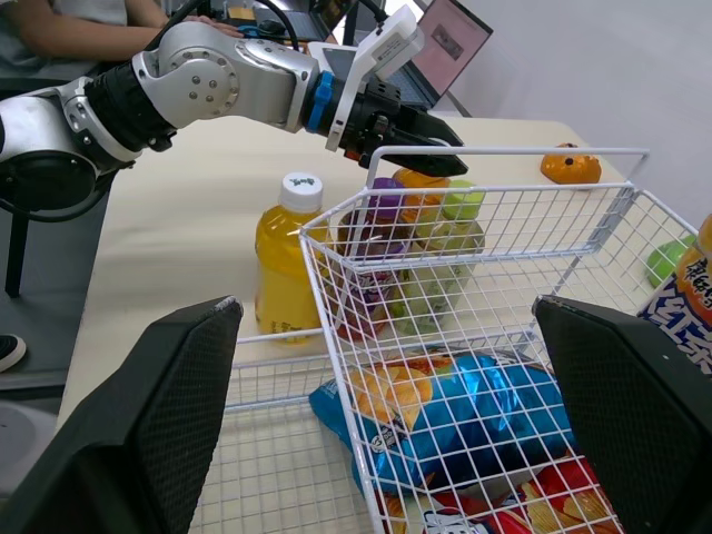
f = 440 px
how far between pixel (x=251, y=393) and pixel (x=256, y=392)
(in cm)

Approx. 0.4 cm

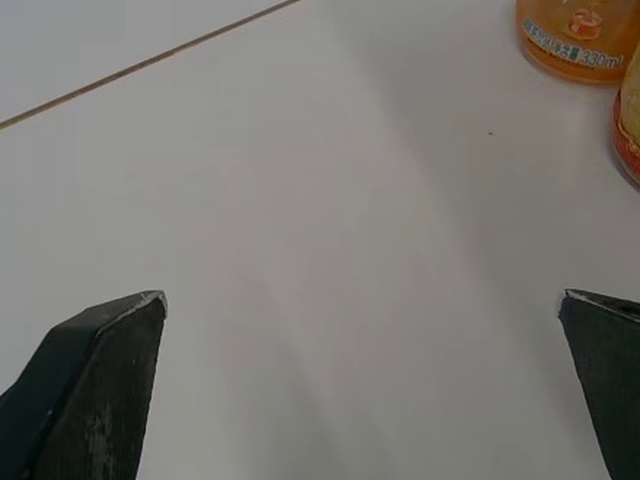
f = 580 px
how far between pixel (x=524, y=244) and pixel (x=604, y=377)
(in cm)

Approx. 11.2 cm

